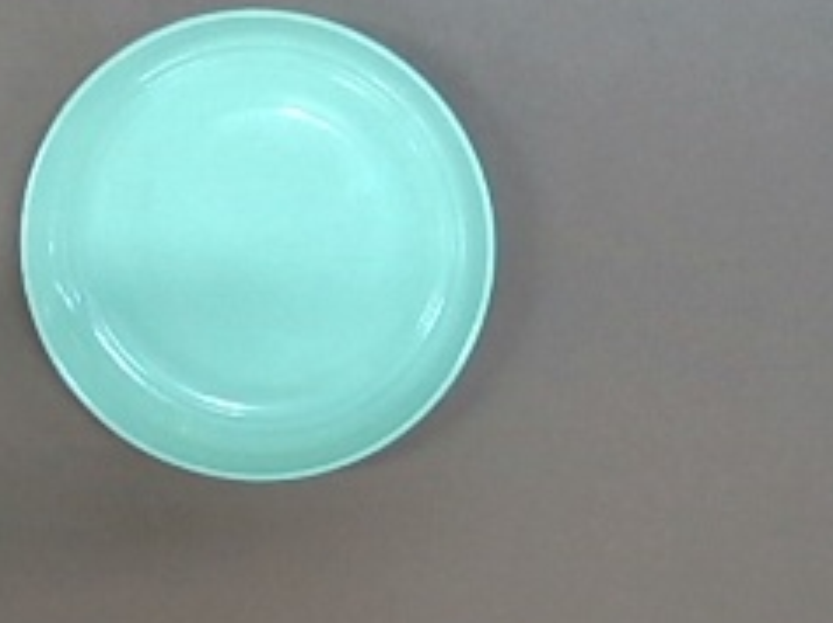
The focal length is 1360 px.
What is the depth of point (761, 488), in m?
0.604
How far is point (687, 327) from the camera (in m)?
0.592
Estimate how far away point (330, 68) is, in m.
0.568
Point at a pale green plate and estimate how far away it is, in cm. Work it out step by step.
Pixel: (257, 246)
Edges: (19, 246), (495, 246)
Size in pixels = 495 - 19 = 476 px
True size ≈ 19.9 cm
Distance from the camera = focal length × true size / size in pixels = 1360 × 19.9 / 476 = 56.9 cm
